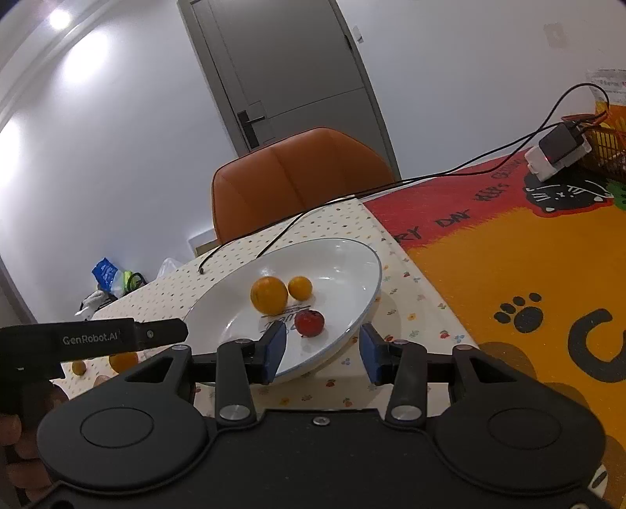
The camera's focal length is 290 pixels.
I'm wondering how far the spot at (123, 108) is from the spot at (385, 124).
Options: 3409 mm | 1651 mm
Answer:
1651 mm
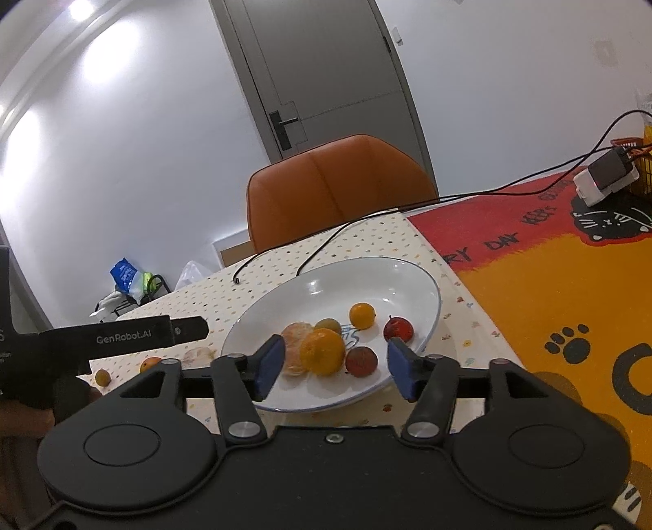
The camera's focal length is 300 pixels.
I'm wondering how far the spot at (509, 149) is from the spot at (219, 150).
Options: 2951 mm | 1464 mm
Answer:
1464 mm
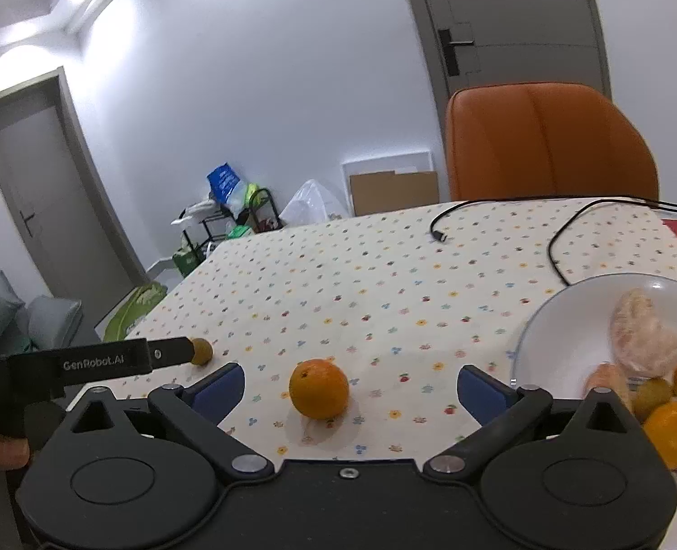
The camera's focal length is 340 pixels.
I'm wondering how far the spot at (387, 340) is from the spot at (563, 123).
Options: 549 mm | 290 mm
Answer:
549 mm
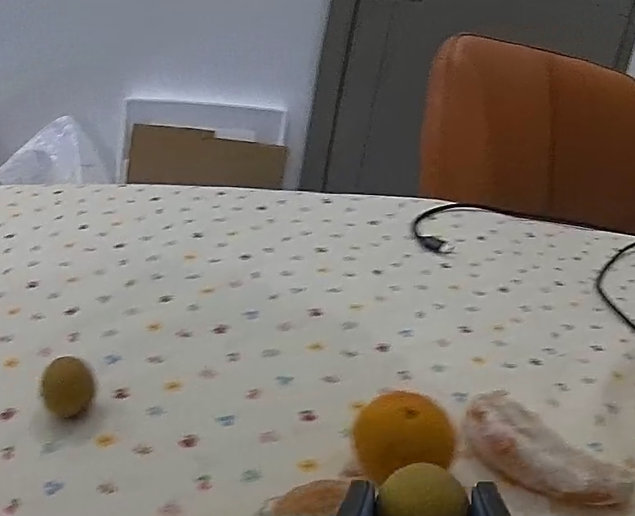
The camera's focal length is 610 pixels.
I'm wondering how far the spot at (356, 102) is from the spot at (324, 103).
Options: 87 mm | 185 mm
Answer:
87 mm
